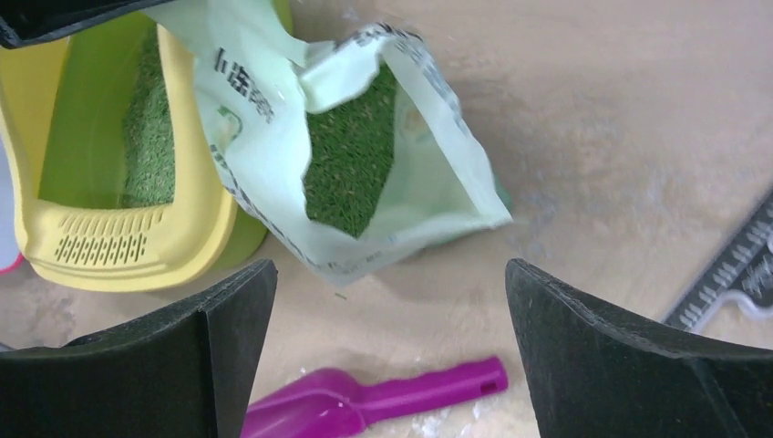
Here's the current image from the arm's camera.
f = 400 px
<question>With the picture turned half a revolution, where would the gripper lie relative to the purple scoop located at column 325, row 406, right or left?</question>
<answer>left</answer>
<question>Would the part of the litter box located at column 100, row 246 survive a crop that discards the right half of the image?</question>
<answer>yes</answer>
